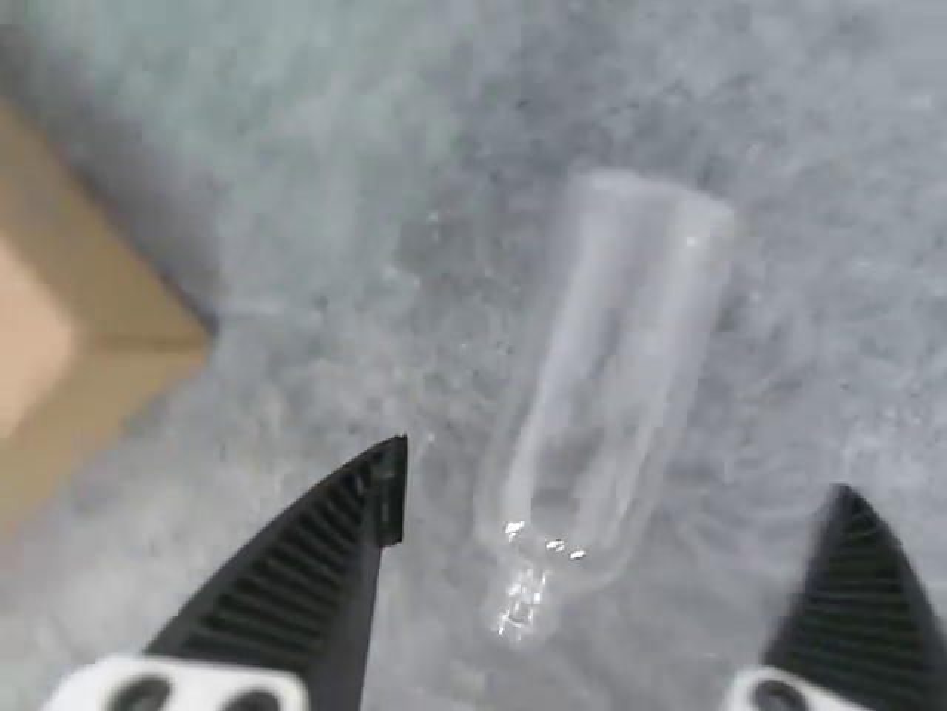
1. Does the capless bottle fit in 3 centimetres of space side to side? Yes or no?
No
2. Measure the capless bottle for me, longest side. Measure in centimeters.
13.3 centimetres
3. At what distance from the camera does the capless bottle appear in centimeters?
18.2 centimetres
